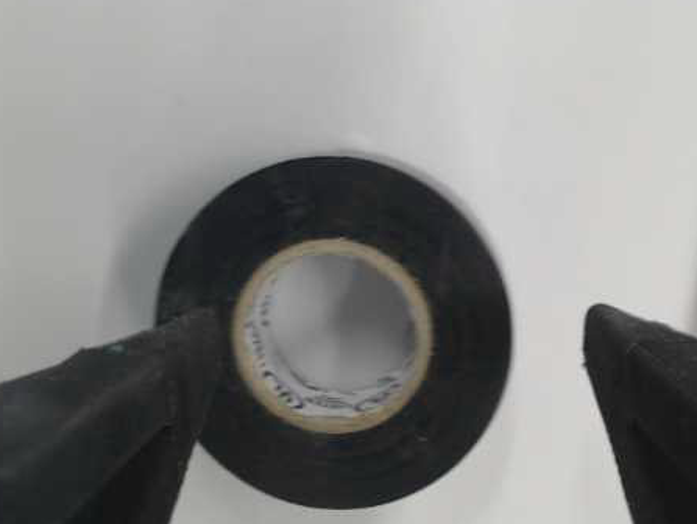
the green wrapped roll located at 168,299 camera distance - Not in this picture.
pixel of the black tape roll - 332,331
